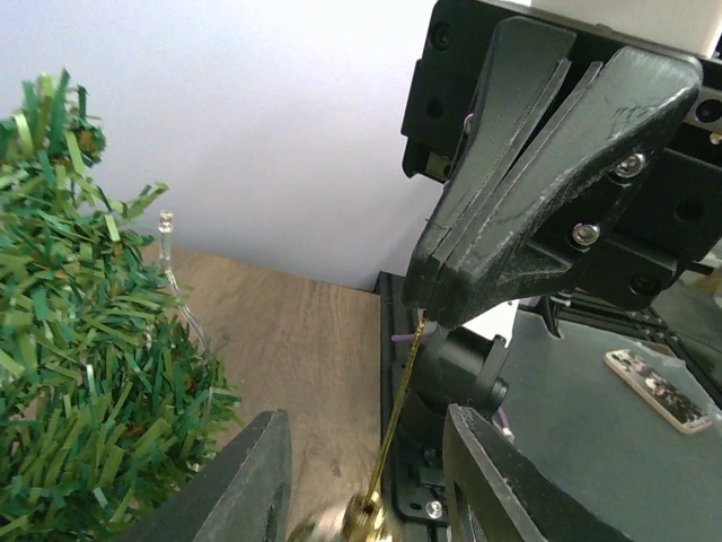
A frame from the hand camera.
Of the spot at [448, 260] and the spot at [607, 316], the more remote from the camera is the spot at [607, 316].
The range from the camera to the spot at [513, 96] is 9.6cm.
The spot at [562, 176] lies at roughly 8.4cm from the camera.
